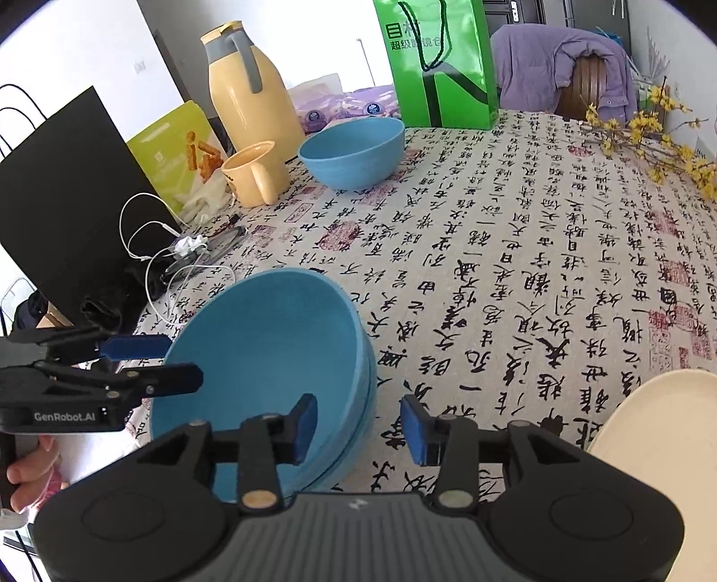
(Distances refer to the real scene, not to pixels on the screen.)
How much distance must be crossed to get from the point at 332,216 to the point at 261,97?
297 millimetres

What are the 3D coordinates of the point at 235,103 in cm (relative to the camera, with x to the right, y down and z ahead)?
(-22.0, -38.9, 46.4)

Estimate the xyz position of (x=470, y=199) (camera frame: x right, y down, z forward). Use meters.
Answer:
(0.131, -0.146, 0.359)

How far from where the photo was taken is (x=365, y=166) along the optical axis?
0.37 metres

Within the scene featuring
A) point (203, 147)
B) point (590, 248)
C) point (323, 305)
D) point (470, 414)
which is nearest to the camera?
point (323, 305)

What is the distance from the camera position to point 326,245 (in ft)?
1.21

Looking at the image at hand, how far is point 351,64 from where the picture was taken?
2.22 meters

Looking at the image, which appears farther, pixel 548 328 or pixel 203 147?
pixel 203 147

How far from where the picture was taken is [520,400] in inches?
8.23

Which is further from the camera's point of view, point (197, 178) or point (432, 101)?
point (197, 178)

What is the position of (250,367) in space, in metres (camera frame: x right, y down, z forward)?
(-0.072, 0.029, 0.209)

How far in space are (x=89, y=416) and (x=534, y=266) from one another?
346mm

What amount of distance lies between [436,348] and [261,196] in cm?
33.7

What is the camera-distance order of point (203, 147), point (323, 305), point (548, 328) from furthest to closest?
point (203, 147) > point (548, 328) > point (323, 305)

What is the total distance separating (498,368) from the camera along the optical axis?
0.23 metres

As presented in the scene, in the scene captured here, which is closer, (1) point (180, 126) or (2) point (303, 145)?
(2) point (303, 145)

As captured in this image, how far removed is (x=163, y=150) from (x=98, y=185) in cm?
16.5

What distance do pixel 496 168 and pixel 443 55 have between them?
0.758 feet

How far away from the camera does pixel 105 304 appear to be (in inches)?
14.21

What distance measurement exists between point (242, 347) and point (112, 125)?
0.46 metres

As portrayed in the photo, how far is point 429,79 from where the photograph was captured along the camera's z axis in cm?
44.8

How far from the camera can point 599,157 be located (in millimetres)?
365

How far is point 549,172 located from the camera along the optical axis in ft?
1.19
